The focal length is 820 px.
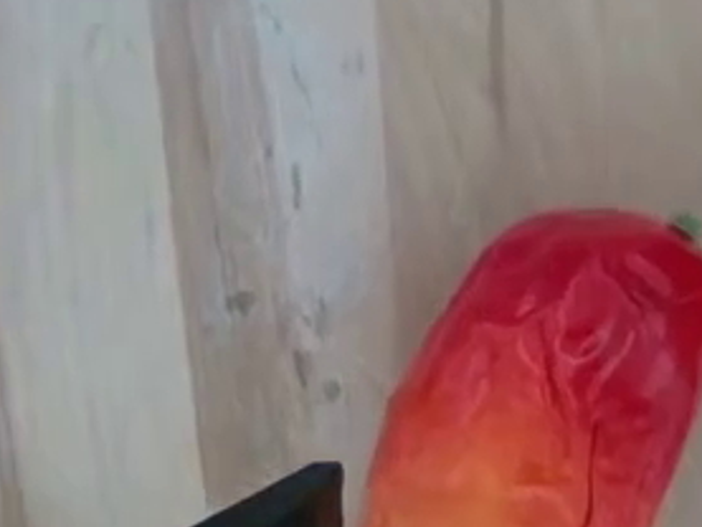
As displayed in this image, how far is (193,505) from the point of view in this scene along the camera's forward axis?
201 millimetres

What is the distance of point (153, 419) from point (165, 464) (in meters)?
0.011

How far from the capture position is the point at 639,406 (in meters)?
0.131

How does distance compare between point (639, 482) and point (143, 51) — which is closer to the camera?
point (639, 482)

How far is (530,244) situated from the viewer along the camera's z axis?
0.481 feet

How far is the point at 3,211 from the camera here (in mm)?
203

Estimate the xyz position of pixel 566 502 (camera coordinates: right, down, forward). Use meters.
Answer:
(0.036, 0.040, 0.132)

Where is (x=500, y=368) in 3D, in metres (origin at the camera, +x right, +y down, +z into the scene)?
(0.025, 0.018, 0.137)

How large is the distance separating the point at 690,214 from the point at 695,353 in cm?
4.7

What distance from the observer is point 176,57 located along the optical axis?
191 mm

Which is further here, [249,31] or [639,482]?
[249,31]

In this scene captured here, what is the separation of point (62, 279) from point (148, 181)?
0.099ft

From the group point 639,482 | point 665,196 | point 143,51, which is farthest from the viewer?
point 143,51

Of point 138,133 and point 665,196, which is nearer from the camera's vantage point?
point 665,196

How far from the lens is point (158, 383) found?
200 millimetres

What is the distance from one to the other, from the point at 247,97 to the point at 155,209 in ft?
0.105

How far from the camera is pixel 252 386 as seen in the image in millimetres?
195

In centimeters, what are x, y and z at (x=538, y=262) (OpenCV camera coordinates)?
(3.3, 0.0, 14.2)

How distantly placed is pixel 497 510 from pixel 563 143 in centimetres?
8.2

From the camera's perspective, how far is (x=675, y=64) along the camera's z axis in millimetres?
168

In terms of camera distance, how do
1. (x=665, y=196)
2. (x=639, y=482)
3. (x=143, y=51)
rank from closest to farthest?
(x=639, y=482), (x=665, y=196), (x=143, y=51)

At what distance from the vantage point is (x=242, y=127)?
0.189 meters

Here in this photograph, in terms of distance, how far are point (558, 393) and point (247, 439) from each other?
0.289ft
